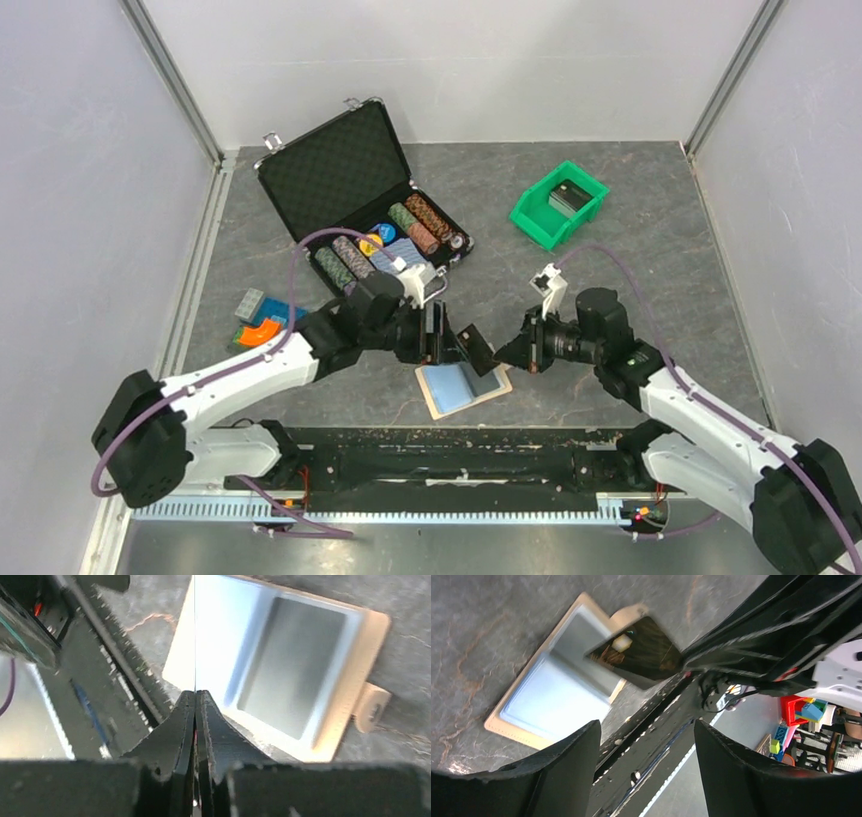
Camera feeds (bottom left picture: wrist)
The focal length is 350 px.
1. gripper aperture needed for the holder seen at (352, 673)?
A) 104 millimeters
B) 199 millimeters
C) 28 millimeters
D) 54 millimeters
A
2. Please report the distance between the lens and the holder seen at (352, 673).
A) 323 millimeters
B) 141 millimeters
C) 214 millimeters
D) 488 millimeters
C
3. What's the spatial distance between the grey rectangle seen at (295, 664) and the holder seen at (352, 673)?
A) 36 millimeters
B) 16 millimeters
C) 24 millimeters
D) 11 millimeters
A
